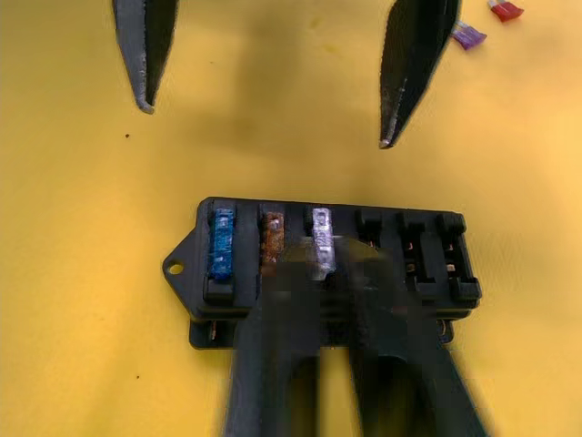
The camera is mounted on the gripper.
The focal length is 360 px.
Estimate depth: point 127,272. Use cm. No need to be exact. I'd estimate 12 centimetres.
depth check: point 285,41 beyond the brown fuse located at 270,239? yes
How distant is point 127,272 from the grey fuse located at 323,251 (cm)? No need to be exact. It's about 7 centimetres.
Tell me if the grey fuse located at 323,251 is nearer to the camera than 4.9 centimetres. no
